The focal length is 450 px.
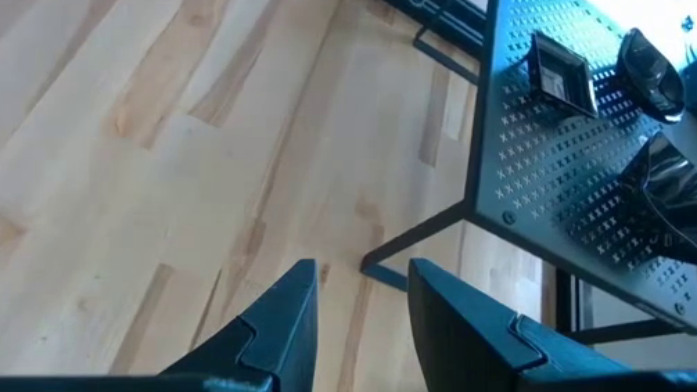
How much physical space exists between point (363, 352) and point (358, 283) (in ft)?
0.194

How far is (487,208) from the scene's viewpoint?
28.8 cm

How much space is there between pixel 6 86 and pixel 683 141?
3366mm

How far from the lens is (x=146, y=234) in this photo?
33.0 centimetres

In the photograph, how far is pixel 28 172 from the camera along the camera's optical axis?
307mm

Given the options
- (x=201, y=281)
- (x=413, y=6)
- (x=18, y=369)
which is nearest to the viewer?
(x=18, y=369)

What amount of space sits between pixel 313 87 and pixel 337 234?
0.514 feet

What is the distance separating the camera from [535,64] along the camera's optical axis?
14.28 inches

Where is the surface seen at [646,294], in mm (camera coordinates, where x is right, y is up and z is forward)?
(217, -72, 333)

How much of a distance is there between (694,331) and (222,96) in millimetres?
430

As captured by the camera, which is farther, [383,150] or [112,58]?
[383,150]

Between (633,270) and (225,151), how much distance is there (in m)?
0.335

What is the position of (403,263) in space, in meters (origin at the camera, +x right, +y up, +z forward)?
(0.052, -0.065, 0.430)

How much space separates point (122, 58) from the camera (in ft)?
1.229

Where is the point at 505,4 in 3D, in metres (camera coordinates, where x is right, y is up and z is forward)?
(0.135, 0.165, 0.396)

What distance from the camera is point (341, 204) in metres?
0.423

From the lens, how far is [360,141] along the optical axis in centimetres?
46.4

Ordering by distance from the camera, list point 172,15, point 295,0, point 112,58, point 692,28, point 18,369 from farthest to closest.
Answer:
point 692,28 → point 295,0 → point 172,15 → point 112,58 → point 18,369

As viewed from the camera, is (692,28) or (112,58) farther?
(692,28)

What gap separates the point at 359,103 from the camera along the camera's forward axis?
483 millimetres

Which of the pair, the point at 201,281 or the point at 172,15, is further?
the point at 172,15

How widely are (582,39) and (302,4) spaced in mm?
288

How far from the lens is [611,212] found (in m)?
0.353
